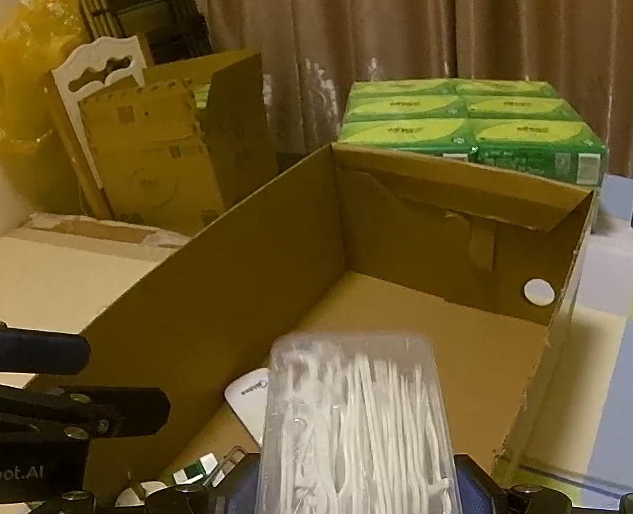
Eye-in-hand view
what is distance of the surface at (493, 50) to the camera
[mm] Format: JSON Answer: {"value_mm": 1293}
Find the distance between the surface at (618, 311) and the camera. [mm] Format: JSON Answer: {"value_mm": 389}
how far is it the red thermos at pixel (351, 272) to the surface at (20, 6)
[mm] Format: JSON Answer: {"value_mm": null}
Find the distance between the open cardboard box at pixel (220, 292) and the camera. [mm] Format: JSON Answer: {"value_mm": 344}
